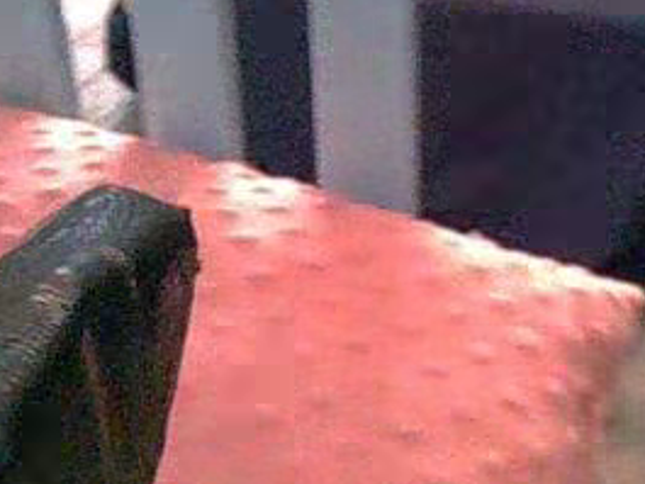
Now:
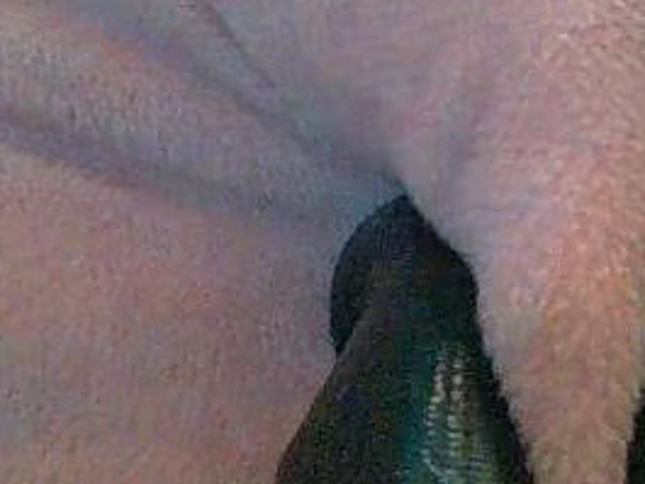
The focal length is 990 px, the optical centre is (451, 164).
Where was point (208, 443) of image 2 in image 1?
out of view
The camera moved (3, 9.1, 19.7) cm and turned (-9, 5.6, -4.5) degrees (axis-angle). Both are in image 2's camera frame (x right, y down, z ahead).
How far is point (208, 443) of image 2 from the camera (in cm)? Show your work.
In image 1: out of view, so can't triangulate
Estimated depth ≈ 9.0 cm
